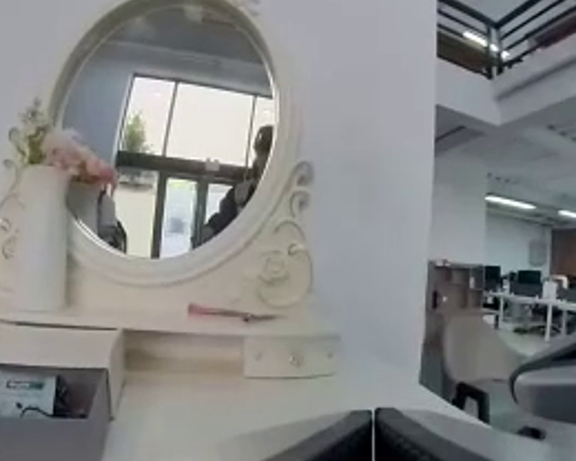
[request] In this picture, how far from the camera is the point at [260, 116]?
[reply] 73.1 centimeters.
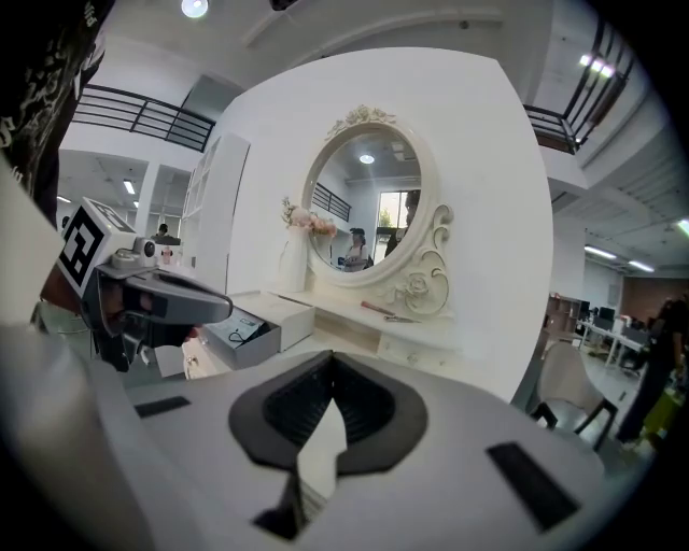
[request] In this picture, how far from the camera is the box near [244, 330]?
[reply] 32.9 centimeters.
